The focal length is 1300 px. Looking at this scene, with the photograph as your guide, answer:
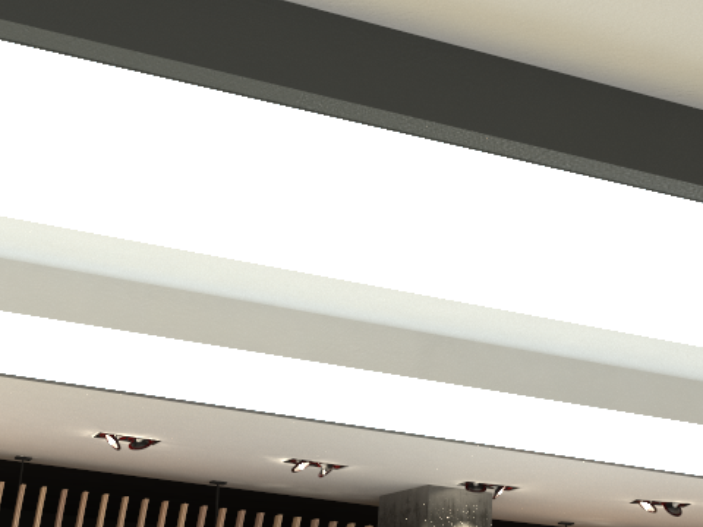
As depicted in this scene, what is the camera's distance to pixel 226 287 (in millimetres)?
5972

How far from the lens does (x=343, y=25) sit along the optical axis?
3.37 meters

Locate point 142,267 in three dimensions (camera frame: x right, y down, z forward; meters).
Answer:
(-0.92, 0.01, 5.76)

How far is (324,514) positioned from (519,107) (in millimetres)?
12608

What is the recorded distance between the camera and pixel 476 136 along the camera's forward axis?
3.48 metres

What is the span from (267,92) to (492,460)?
7218 millimetres

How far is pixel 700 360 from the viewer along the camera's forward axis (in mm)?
6612

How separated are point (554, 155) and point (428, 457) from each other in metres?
6.91

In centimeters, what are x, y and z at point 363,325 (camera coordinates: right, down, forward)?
(6, 30, 637)

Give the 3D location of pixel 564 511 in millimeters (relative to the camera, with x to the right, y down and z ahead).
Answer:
(2065, 2391, 12756)

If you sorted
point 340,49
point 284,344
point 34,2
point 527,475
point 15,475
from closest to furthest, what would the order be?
point 34,2
point 340,49
point 284,344
point 527,475
point 15,475

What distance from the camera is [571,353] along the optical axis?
21.9ft

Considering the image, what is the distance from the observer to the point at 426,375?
6431 millimetres

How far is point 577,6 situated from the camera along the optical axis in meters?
3.24

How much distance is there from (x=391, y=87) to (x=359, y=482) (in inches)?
347

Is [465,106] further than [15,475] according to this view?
No

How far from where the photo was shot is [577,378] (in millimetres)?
6749

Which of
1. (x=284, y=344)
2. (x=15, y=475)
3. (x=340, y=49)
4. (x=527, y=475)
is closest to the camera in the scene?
(x=340, y=49)

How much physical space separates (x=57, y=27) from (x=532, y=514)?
1083 centimetres

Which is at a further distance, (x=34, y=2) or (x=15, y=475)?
(x=15, y=475)

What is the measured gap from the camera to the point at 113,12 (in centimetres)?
314

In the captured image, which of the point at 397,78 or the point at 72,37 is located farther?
the point at 397,78

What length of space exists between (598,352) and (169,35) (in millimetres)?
3949
